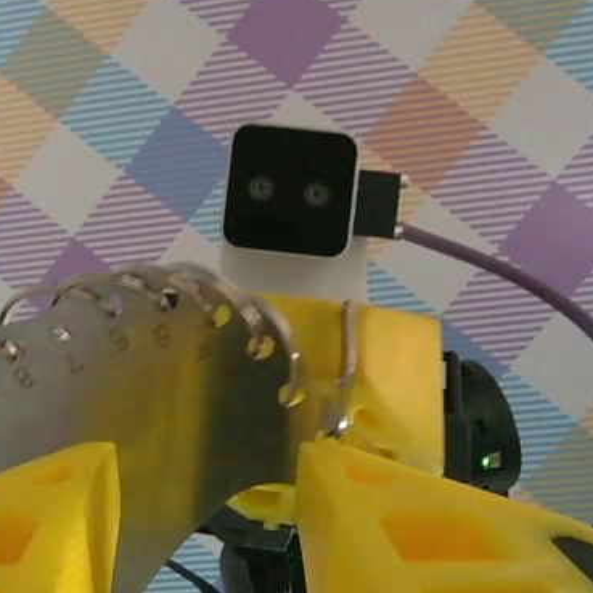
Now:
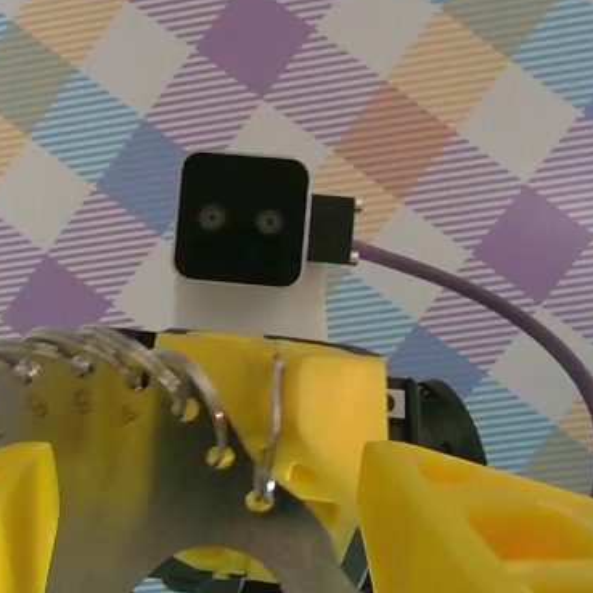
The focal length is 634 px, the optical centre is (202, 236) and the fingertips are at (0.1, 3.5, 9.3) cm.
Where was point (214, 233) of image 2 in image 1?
[262, 204]
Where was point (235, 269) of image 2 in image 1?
[282, 238]
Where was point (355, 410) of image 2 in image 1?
[414, 366]
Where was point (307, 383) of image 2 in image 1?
[372, 333]
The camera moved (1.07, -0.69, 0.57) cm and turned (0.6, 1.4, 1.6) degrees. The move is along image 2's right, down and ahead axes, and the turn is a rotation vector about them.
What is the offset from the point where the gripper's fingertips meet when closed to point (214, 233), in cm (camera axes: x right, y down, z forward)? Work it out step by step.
Match in image 1: (262, 204)
Lens distortion: small
With the camera's turn undone = (262, 204) rotated by (-0.6, -1.4, -1.6) degrees = (246, 209)
Disparity in x = 246 - 214 = 32 px
Pixels from centre = 246 - 202 = 44 px
Depth = (focal length * move right - pixels from centre * move ahead) / disparity = (634 * 1.07 - 44 * 0.57) / 32 = (678.38 - 25.08) / 32 = 653.3 / 32 = 20.4 cm
Right of the camera = (x - centre x) * depth / focal length = (214 - 202) * 20.4 / 634 = 0.4 cm
Down from the camera = (y - centre y) * depth / focal length = (233 - 236) * 20.4 / 634 = -0.1 cm
From the fingertips = (right, down, depth) - fingertips = (0.4, -0.1, 20.4) - (0.1, 3.5, 9.3) = (0.3, -3.6, 11.1) cm
Between the fingers? no
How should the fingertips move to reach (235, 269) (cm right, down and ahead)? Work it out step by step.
Match in image 1: (282, 238)
Lens distortion: small
With the camera's turn undone = (282, 238) rotated by (-0.6, -1.4, -1.6) degrees = (266, 243)
Disparity in x = 266 - 235 = 31 px
Pixels from centre = 266 - 202 = 64 px
Depth = (focal length * move right - pixels from centre * move ahead) / disparity = (634 * 1.07 - 64 * 0.57) / 31 = (678.38 - 36.48) / 31 = 641.9 / 31 = 20.7 cm
Right of the camera = (x - centre x) * depth / focal length = (235 - 202) * 20.7 / 634 = 1.1 cm
Down from the camera = (y - centre y) * depth / focal length = (269 - 236) * 20.7 / 634 = 1.1 cm
From the fingertips = (right, down, depth) - fingertips = (1.1, 1.1, 20.7) - (0.1, 3.5, 9.3) = (1.0, -2.4, 11.4) cm
Between the fingers? no
